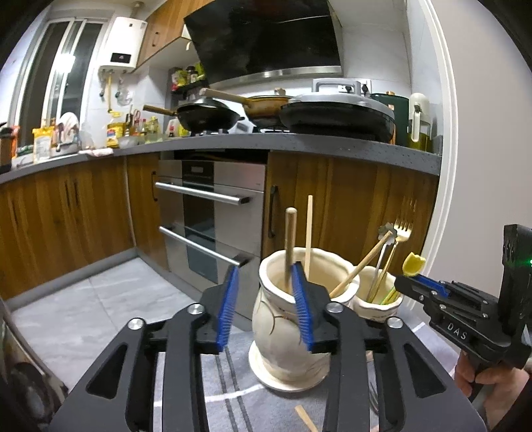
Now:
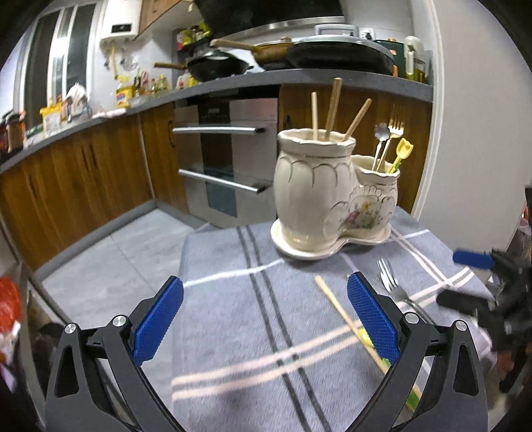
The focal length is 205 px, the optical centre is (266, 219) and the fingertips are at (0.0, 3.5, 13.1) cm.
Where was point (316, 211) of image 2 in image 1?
[301, 362]
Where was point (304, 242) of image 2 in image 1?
[285, 375]
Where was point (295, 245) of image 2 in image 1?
[275, 376]
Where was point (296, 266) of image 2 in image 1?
[276, 393]
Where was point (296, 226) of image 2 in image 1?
[277, 364]
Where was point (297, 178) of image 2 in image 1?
[281, 334]
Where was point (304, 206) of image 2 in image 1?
[287, 358]
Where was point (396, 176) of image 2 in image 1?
[398, 304]
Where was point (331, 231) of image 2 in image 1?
[317, 369]
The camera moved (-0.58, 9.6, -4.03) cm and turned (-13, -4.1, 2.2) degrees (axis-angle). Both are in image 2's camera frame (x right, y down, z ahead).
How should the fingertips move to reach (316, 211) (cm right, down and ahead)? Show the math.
In image 1: (301, 362)
Lens distortion: too large to triangulate
Estimated depth ~ 20.7 cm
Right of the camera ~ 5.2 cm
Down from the camera ~ -0.9 cm
Offset = (right, down, depth) - fingertips = (5.2, -0.9, 20.7) - (0.0, 3.5, 13.1) = (5.2, -4.4, 7.6) cm
Would the fingertips close on that exact spot? no
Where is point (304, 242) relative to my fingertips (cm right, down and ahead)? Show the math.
In image 1: (285, 375)
Lens distortion: too large to triangulate
Estimated depth ~ 24.3 cm
Right of the camera = (x - centre x) * depth / focal length = (304 - 266) * 24.3 / 205 = 4.5 cm
Down from the camera = (y - centre y) * depth / focal length = (242 - 219) * 24.3 / 205 = 2.7 cm
Offset = (right, down, depth) - fingertips = (4.5, 2.7, 24.3) - (0.0, 3.5, 13.1) = (4.5, -0.8, 11.2) cm
Would the fingertips close on that exact spot? no
